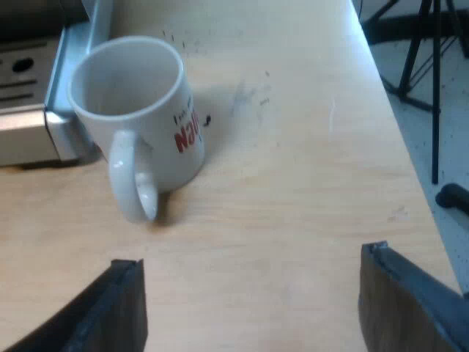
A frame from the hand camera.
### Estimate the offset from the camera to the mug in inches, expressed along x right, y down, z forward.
-3.6, -2.8, 14.7

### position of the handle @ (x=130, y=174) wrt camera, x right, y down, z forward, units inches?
-2.8, -0.3, 11.4

